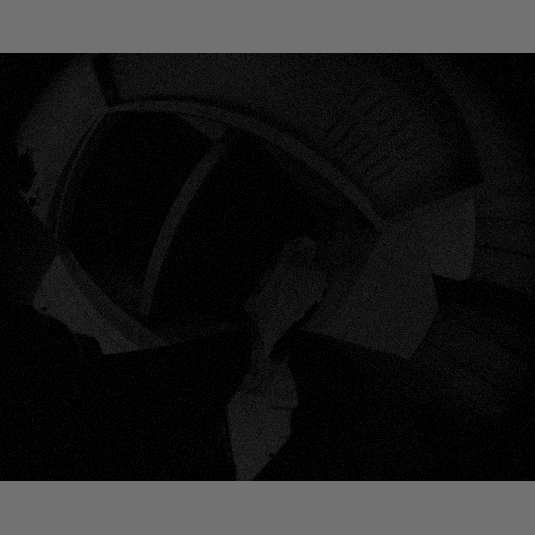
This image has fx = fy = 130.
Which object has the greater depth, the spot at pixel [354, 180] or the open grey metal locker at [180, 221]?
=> The open grey metal locker at [180, 221]
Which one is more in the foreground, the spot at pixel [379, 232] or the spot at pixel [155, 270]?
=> The spot at pixel [379, 232]
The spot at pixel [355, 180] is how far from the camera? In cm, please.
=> About 9.0 centimetres
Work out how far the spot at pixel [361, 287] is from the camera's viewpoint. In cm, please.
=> About 10.4 centimetres
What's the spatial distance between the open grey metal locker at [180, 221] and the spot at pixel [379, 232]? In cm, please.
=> About 21.9 centimetres
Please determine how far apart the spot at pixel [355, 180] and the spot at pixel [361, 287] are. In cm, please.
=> About 10.2 centimetres
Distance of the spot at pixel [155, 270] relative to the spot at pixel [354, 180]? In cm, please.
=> About 24.4 centimetres
